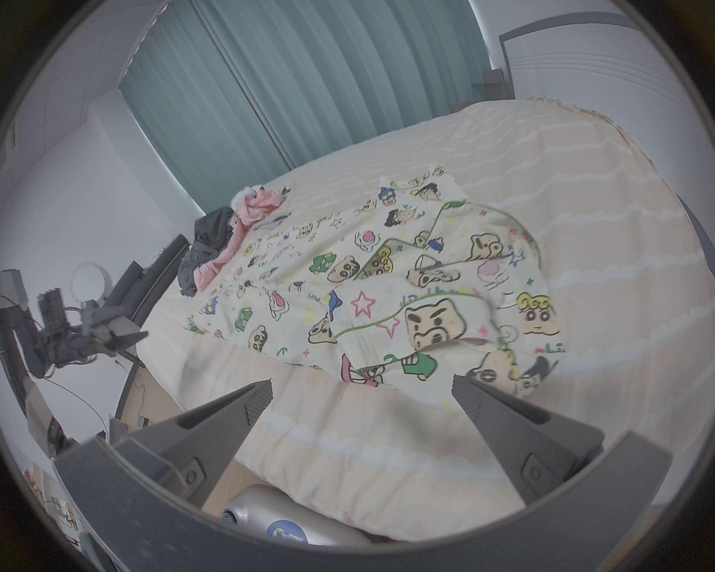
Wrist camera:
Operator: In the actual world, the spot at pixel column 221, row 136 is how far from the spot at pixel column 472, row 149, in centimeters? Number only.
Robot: 209.3
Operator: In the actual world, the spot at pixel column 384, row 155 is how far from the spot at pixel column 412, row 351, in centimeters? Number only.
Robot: 72.0
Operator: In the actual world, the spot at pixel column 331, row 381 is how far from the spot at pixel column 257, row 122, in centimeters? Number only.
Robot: 196.0
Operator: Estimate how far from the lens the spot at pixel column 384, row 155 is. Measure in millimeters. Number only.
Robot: 624
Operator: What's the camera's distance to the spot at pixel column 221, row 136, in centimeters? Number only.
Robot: 126.9
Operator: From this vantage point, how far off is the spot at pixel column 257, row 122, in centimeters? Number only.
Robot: 119.1
